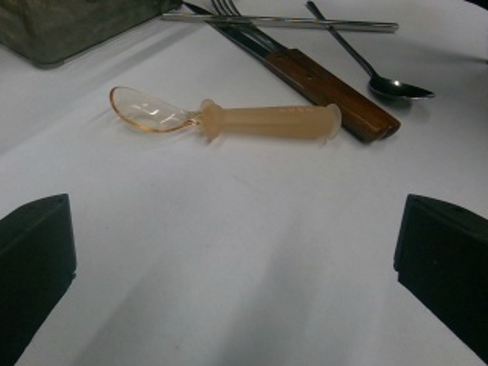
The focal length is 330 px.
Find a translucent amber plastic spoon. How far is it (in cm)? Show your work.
Position in the image: (305, 121)
Edge pixels: (115, 109), (338, 127)
Size in pixels = √((338 − 115)² + (127 − 109)²) = 224 px
Real size ≈ 12.7 cm
Depth = focal length × real size ÷ size in pixels = 330 × 12.7 ÷ 224 = 18.7 cm
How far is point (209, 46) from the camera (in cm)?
24.7
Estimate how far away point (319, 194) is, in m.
0.169
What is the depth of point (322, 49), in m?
0.277
